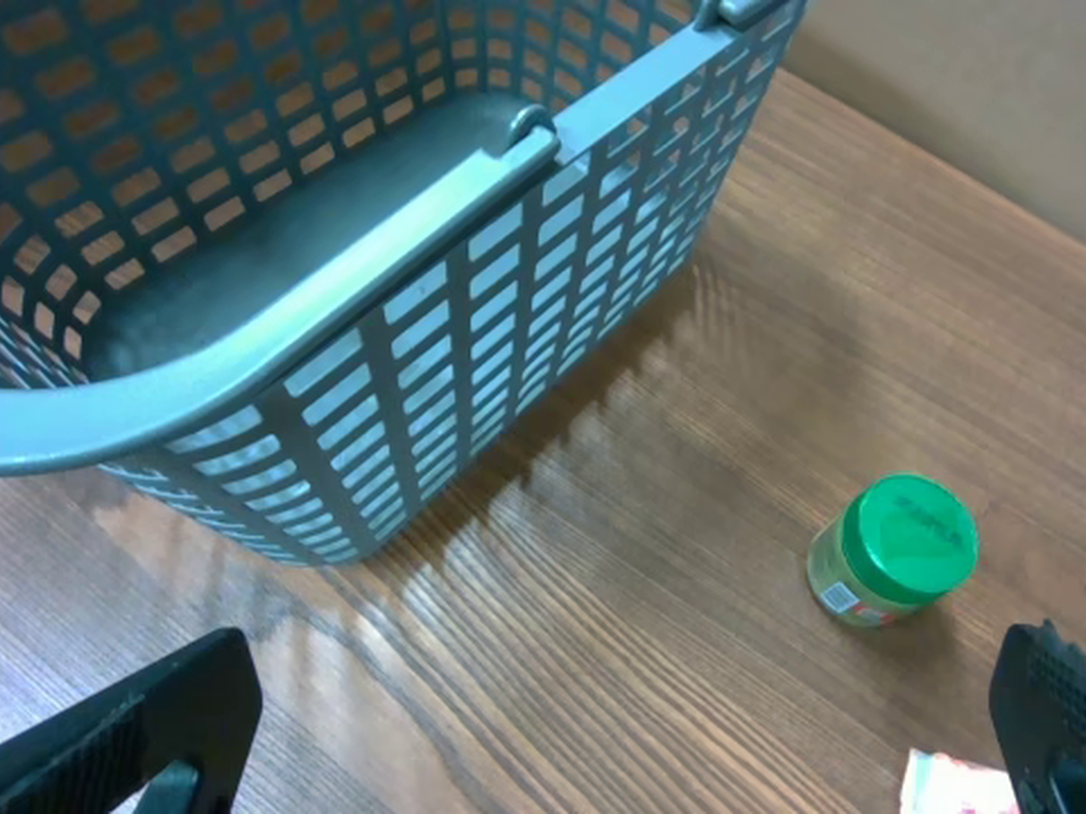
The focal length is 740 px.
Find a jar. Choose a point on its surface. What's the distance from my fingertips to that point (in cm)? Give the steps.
Where the fingertips would meet: pixel (621, 668), depth: about 9.5 cm
Jar: pixel (894, 552), depth: about 37.5 cm
Forward = object depth - fingertip depth = 37.5 - 9.5 = 28.0 cm
Right of the fingertips: about 13.7 cm
Down from the fingertips: about 4.0 cm
Distance = sqrt(forward^2 + right^2 + down^2) = sqrt(28.0^2 + 13.7^2 + 4.0^2) = 31.4 cm
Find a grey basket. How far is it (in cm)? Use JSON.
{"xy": [292, 222], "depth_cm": 50.8}
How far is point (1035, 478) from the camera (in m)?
0.506
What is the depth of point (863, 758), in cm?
40.4
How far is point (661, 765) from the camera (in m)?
0.390
